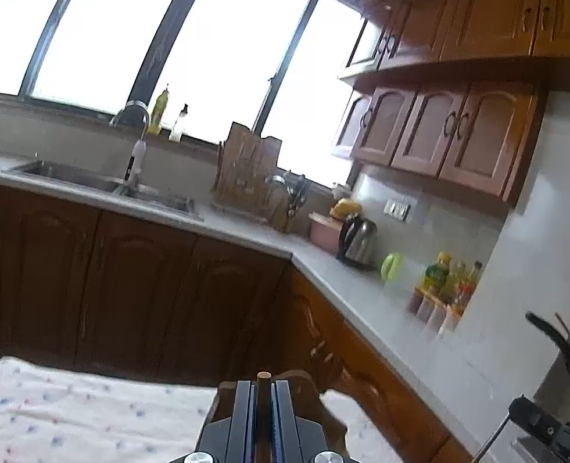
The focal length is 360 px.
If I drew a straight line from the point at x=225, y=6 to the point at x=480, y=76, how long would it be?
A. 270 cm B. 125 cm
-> B
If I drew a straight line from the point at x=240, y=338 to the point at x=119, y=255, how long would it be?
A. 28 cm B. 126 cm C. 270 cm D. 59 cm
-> D
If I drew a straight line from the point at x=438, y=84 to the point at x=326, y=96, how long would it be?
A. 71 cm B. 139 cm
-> A
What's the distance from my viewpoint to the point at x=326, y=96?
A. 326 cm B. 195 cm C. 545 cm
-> B
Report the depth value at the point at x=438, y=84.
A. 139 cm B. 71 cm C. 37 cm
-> A
